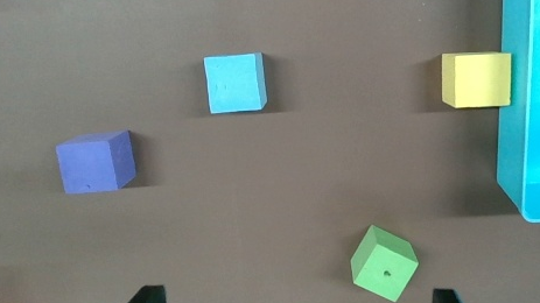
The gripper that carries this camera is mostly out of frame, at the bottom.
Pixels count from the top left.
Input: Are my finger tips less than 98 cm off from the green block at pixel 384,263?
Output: Yes.
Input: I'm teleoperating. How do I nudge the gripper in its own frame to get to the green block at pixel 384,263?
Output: Right by 7.7 cm, down by 14.2 cm and forward by 37.3 cm.
